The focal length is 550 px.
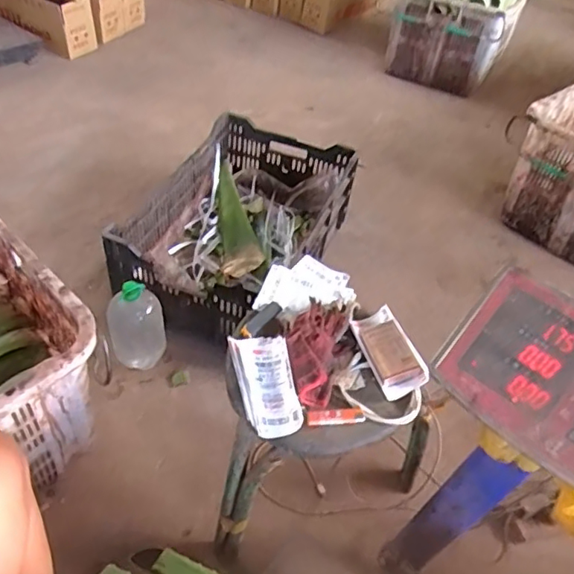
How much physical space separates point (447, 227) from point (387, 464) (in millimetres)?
900

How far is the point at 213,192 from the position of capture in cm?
156.5

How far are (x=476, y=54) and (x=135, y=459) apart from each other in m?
2.08

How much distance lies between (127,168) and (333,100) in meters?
0.86

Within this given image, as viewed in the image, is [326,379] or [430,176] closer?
[326,379]

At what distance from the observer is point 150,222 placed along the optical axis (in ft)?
4.39

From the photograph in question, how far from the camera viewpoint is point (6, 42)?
2234mm

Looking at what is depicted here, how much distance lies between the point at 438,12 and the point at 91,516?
2.24m

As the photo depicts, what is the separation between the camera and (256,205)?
61.00 inches

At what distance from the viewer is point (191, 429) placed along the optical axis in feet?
3.66

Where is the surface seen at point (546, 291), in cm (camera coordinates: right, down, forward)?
(26.1, 0.4, 58.1)

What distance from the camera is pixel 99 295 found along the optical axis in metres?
1.34

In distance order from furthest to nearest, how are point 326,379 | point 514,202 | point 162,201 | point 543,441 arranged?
point 514,202
point 162,201
point 326,379
point 543,441

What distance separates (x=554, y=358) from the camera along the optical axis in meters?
0.56

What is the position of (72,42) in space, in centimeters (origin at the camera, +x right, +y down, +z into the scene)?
(-93.8, -107.1, 234.2)

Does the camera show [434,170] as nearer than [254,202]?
No

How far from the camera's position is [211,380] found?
1205 mm

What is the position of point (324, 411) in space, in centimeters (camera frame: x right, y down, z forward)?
(5.1, 17.4, 77.8)

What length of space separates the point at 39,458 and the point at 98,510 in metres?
0.17

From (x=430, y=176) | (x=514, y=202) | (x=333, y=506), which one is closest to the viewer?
(x=333, y=506)

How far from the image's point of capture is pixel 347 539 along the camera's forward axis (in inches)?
39.90

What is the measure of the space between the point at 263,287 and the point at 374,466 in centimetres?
44.0

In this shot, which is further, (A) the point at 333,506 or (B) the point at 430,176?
(B) the point at 430,176
